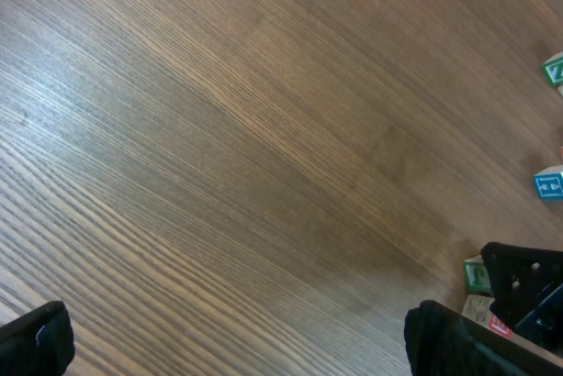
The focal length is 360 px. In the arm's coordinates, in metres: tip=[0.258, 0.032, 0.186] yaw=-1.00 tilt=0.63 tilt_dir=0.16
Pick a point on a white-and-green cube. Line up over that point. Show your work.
White-and-green cube: at (474, 266)
Where the gripper would land: (173, 262)
Offset right in the image ≈ 0.297 m
Offset up in the image ≈ -0.007 m
Image right, in the arm's axes = (cos(yaw), sin(yaw)) = (cos(-1.00), sin(-1.00)) = (0.540, -0.841)
Image up, in the arm's axes = (-sin(yaw), cos(yaw)) = (0.841, 0.540)
Move = offset right × image right + offset up × image up = 0.297 × (0.540, -0.841) + (-0.007) × (0.841, 0.540) = (0.154, -0.254) m
Target = tip + move = (0.258, 0.032) + (0.154, -0.254) = (0.412, -0.222) m
Distance to move = √(0.154² + (-0.254)²) = 0.297 m
Already lined up (within 0.02 m)? 0.297 ≥ 0.02, so no
